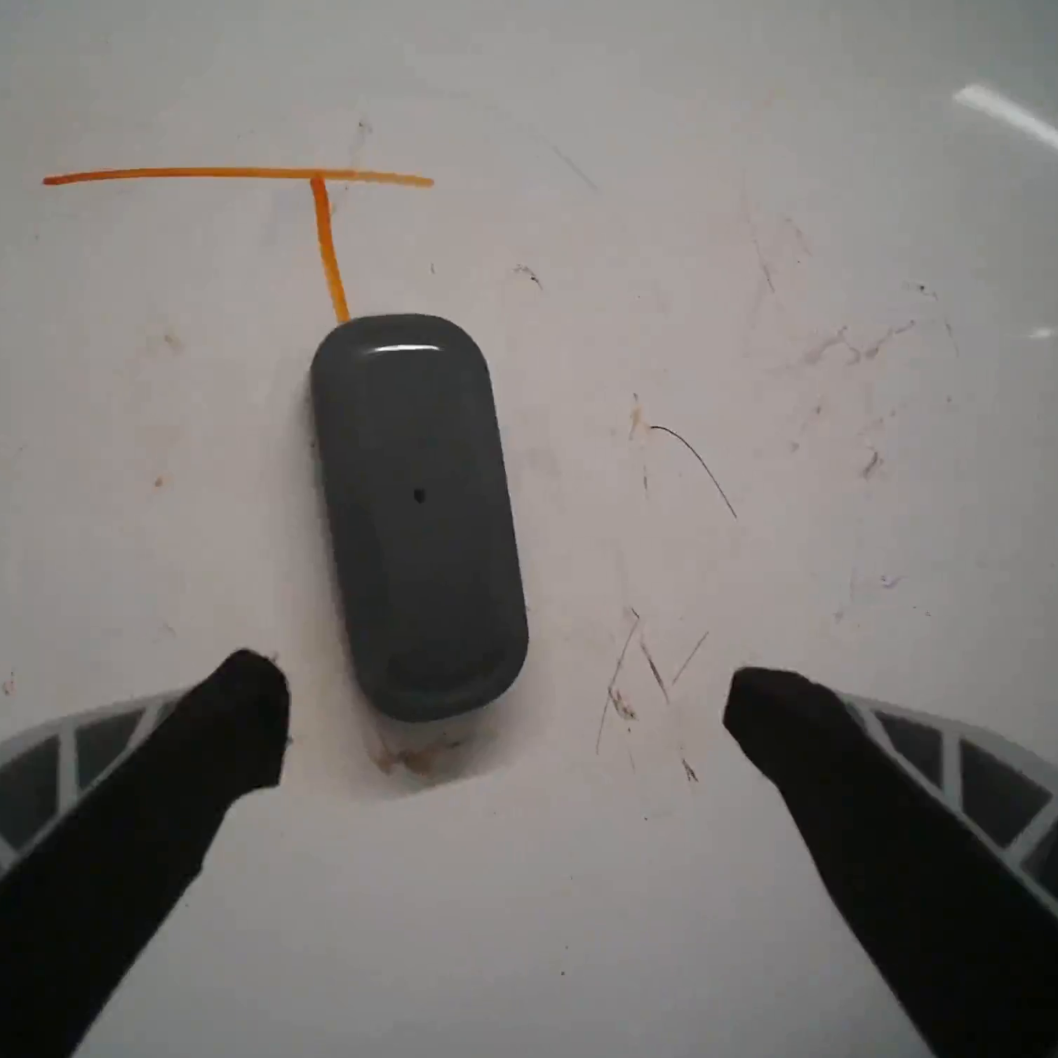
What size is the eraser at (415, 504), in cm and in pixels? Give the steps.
Actual span ≈ 12.6 cm
Opposite edges: (385, 315), (450, 721)
Apparent span = √((450 − 385)² + (721 − 315)²) = 411 px
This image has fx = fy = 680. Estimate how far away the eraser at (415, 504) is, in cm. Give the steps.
Depth = focal length × actual span ÷ apparent span = 680 × 12.6 ÷ 411 = 20.8 cm
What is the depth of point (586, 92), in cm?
27.6
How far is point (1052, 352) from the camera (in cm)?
46.0
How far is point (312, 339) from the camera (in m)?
0.218
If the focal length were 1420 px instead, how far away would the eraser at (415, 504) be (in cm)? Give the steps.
Depth = focal length × actual span ÷ apparent span = 1420 × 12.6 ÷ 411 = 43.5 cm
